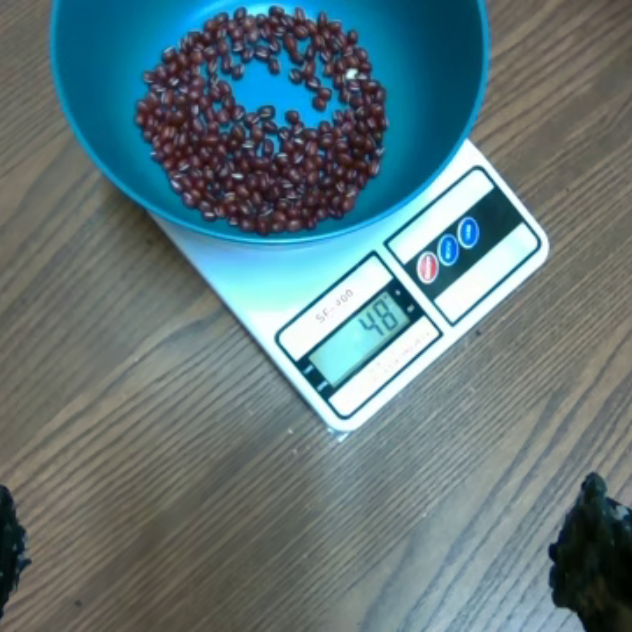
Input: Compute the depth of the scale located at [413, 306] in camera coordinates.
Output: 28.8 centimetres
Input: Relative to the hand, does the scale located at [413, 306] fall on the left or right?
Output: right
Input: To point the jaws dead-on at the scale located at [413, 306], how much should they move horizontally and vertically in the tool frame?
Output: right: 5.7 centimetres, then down: 5.0 centimetres
